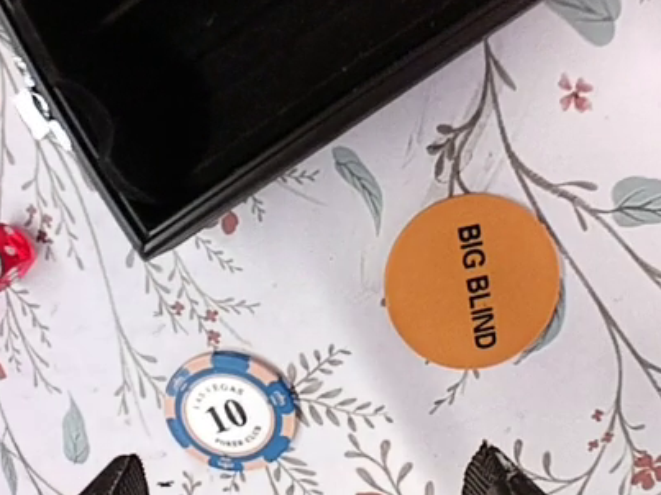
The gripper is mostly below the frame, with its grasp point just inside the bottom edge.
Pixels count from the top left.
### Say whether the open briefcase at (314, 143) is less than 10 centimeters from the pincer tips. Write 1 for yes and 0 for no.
1

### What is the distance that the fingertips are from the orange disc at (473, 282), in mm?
71 millimeters.

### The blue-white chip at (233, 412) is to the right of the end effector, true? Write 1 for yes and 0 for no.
0

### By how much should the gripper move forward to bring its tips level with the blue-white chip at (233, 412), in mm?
51 millimeters.

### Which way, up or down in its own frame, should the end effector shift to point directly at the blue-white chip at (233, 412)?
Down.

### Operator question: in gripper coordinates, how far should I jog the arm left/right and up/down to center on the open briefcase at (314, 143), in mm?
2 millimeters right / 48 millimeters up.

